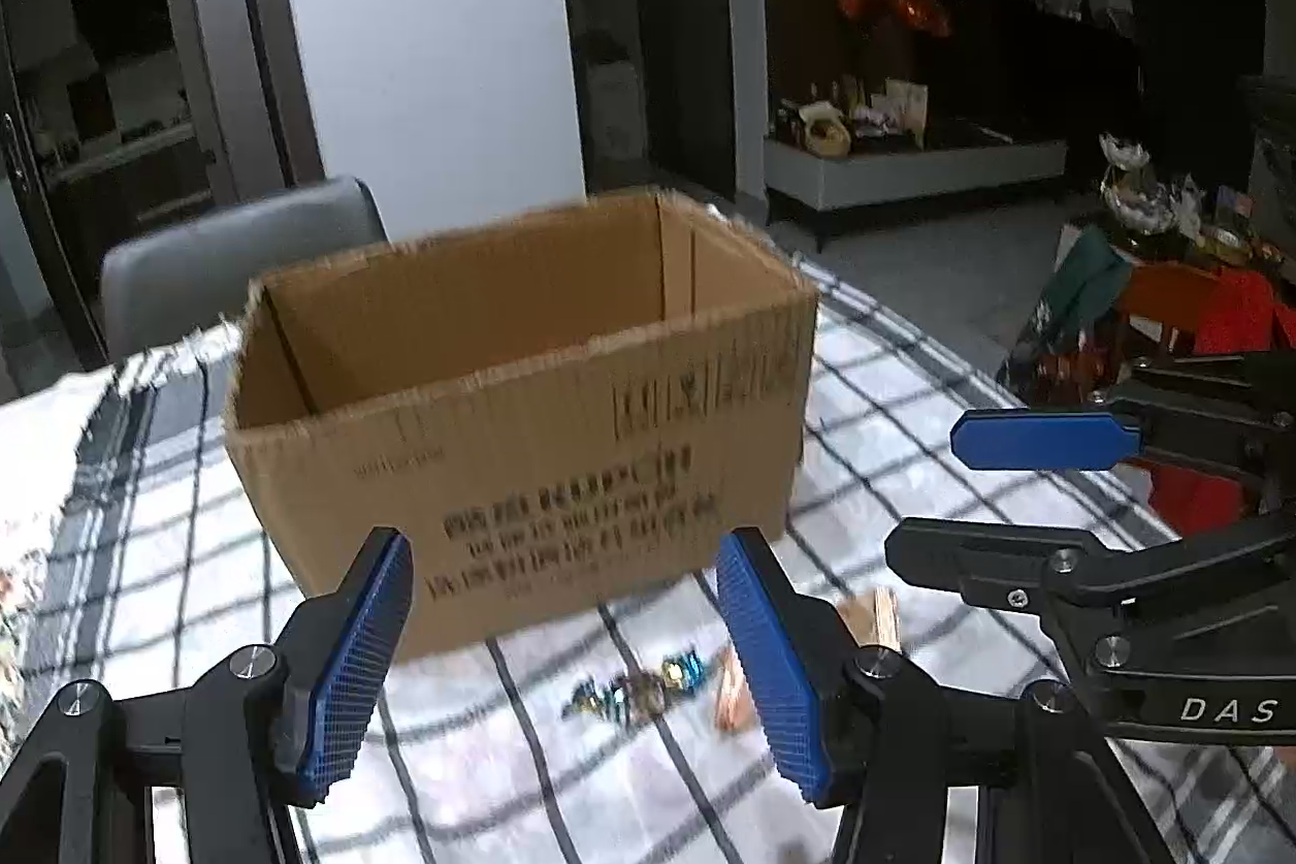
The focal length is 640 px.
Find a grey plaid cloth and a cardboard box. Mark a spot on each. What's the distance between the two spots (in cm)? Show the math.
Grey plaid cloth: at (506, 857), depth ≈ 19.9 cm
Cardboard box: at (562, 400), depth ≈ 22.2 cm
Offset in the image plane ≈ 18.4 cm
Depth offset = 22.2 − 19.9 = 2.3 cm
Distance = √(offset in the image plane² + depth offset²) = √(18.4² + 2.3²) = 18.5 cm
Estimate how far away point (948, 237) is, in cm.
235.2
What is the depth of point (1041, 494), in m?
0.31
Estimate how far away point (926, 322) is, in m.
1.81
